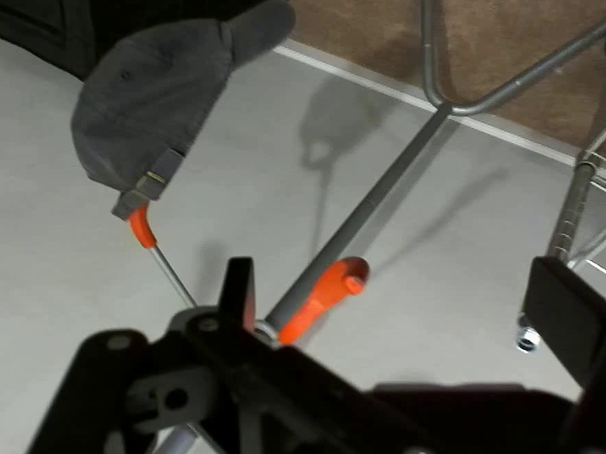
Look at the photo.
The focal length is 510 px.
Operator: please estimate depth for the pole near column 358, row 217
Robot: approx. 81.2cm
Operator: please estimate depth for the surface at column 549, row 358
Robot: approx. 84.0cm
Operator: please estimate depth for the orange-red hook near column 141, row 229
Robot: approx. 47.0cm
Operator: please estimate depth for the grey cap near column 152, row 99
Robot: approx. 42.4cm
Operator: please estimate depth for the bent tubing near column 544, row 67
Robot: approx. 108.5cm
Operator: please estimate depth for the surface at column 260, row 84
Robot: approx. 135.5cm
